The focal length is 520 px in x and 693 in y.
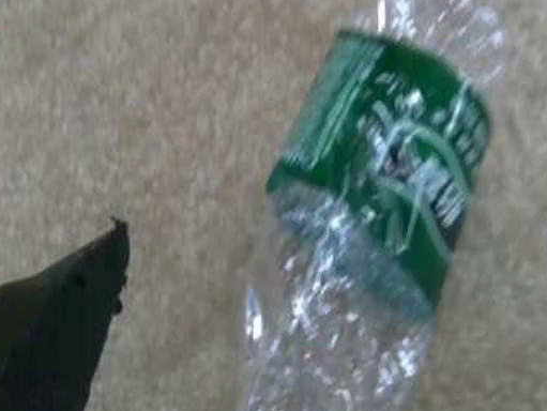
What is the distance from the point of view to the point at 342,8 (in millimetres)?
248

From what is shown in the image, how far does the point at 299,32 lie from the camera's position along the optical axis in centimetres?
24.9

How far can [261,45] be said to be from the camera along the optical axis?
0.25 m

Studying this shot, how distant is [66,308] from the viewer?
0.10 m

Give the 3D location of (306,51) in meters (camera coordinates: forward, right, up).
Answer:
(0.244, 0.016, 0.053)

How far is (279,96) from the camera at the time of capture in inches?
9.40

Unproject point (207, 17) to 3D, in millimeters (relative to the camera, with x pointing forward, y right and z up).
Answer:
(264, -32, 70)

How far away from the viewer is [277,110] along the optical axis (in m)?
0.24

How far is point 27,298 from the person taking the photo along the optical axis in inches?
3.64

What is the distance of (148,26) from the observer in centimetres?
26.8

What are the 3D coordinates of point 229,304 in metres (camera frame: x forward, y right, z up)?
(0.209, -0.017, -0.030)

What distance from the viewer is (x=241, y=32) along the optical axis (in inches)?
10.09
